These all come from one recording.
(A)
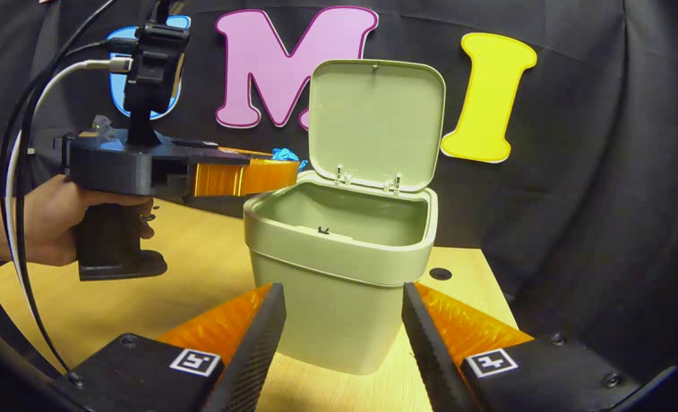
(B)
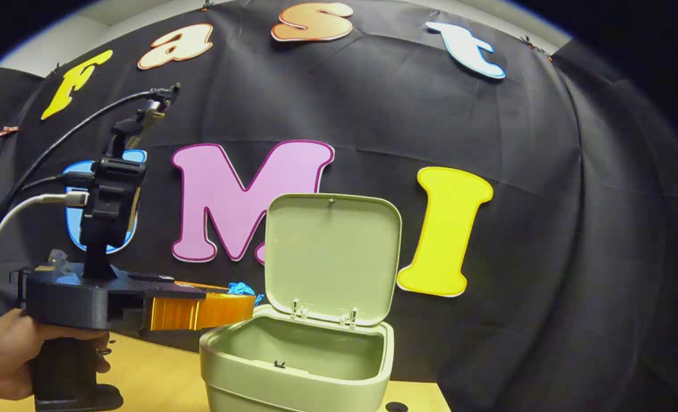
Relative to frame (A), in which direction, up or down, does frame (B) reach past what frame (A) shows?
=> Up
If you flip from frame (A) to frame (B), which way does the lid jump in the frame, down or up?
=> Down
